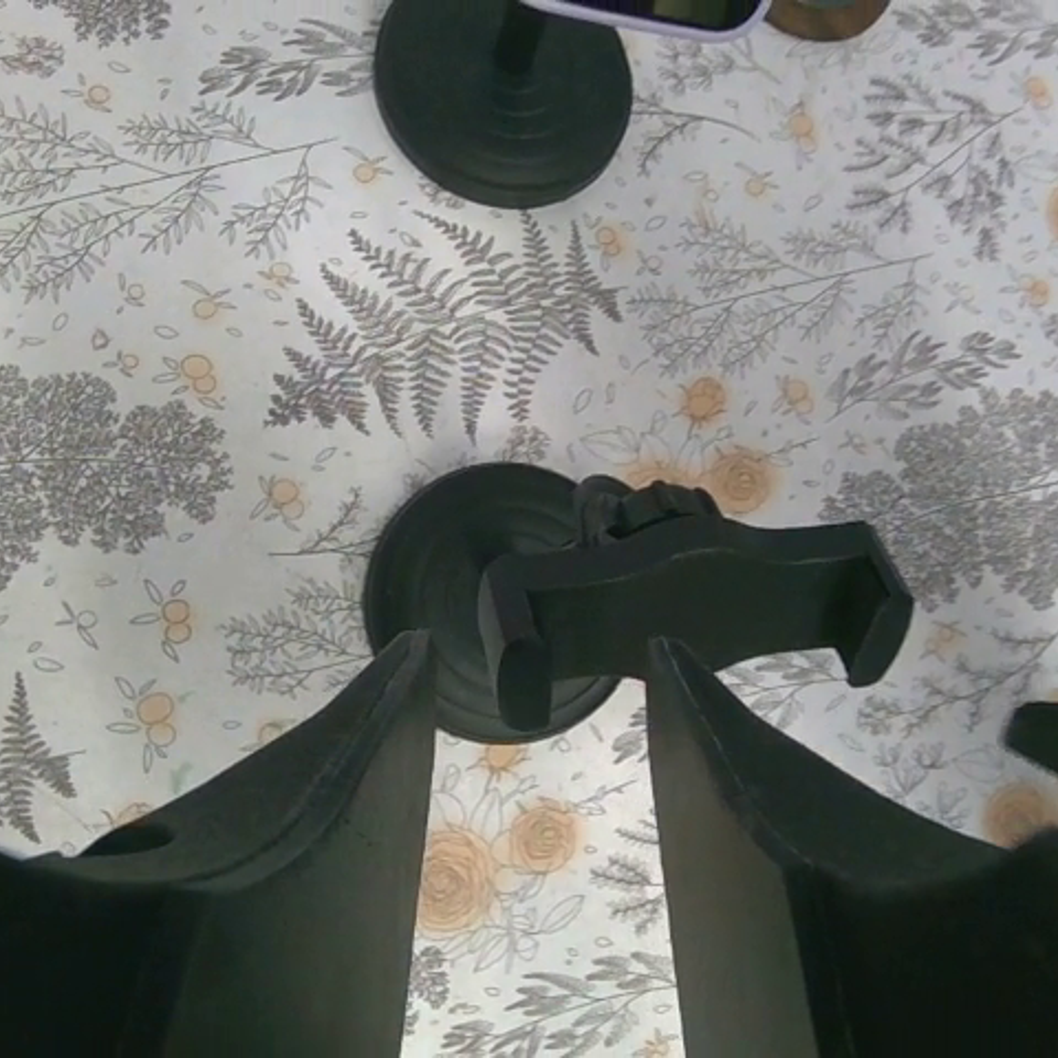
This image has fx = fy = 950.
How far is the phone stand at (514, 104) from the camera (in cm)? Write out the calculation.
Actual span: about 10.7 cm
Edge pixels: (380, 104), (629, 104)
Span in pixels = 629 - 380 = 249 px
Depth = focal length * actual span / span in pixels = 950 * 10.7 / 249 = 40.8 cm
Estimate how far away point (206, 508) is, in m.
0.365
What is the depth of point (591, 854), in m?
0.382
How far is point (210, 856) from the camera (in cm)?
6.7
